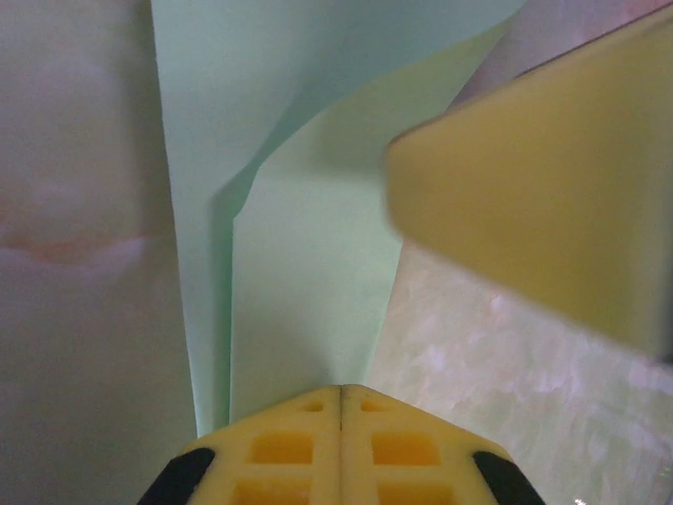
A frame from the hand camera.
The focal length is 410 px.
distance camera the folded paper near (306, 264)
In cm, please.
8.4
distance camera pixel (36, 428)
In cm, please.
6.1
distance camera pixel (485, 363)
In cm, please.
13.4
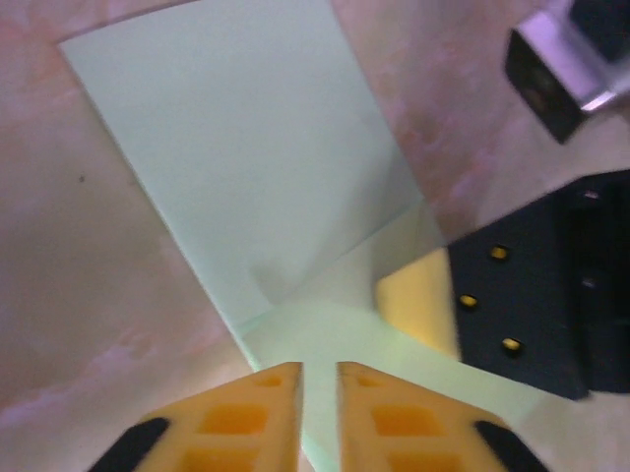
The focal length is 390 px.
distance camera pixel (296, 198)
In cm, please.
14.3
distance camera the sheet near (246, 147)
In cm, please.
13.6
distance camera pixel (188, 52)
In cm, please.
12.9
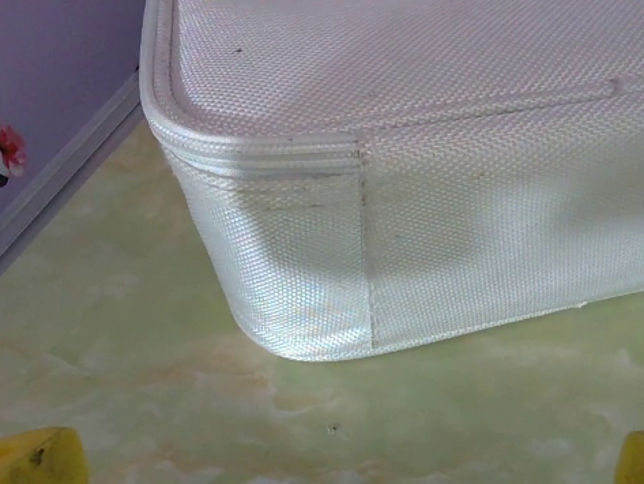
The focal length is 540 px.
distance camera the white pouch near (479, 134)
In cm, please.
12.6
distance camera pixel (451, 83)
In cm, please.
12.7
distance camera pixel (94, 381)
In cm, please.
19.3
